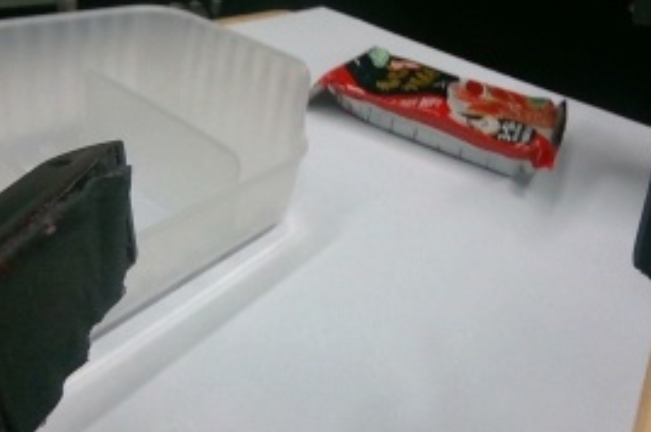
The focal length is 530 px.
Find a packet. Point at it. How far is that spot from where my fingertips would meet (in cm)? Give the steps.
Where the fingertips would meet: pixel (380, 181), depth ~ 11.4 cm
Packet: pixel (494, 127), depth ~ 41.8 cm
Forward = object depth - fingertip depth = 41.8 - 11.4 = 30.4 cm
Right of the fingertips ~ 11.6 cm
Down from the fingertips ~ -2.3 cm
Straight-line distance = sqrt(forward**2 + right**2 + down**2) = sqrt(30.4**2 + 11.6**2 + (-2.3)**2) = 32.6 cm
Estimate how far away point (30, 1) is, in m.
1.686
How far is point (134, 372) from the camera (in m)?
0.214
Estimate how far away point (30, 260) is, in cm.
6.2
